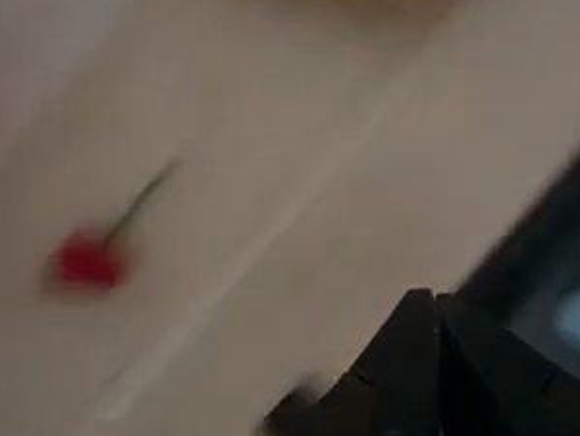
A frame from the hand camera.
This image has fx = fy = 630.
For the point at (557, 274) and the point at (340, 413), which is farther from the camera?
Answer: The point at (557, 274)
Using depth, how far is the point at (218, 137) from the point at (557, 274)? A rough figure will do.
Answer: 125 mm
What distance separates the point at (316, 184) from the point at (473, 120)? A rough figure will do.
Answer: 58 mm
